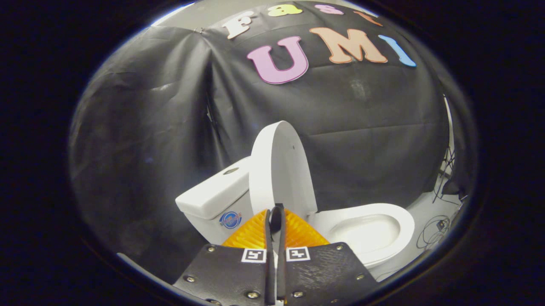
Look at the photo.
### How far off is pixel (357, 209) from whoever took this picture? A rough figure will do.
16 inches

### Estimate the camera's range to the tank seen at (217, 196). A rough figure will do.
8 inches

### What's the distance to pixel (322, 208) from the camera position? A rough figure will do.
30 inches

